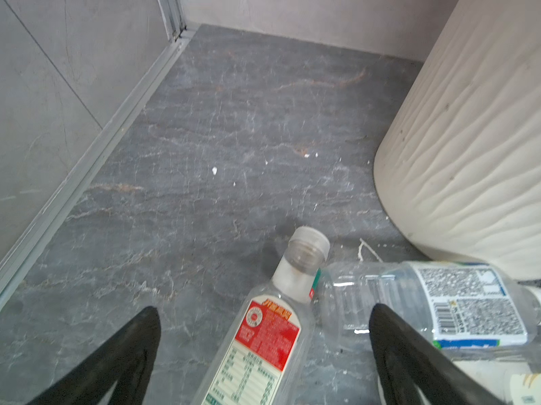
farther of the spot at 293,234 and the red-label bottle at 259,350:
the spot at 293,234
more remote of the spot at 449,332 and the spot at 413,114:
the spot at 413,114
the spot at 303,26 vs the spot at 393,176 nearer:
the spot at 393,176
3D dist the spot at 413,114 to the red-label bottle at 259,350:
238 millimetres
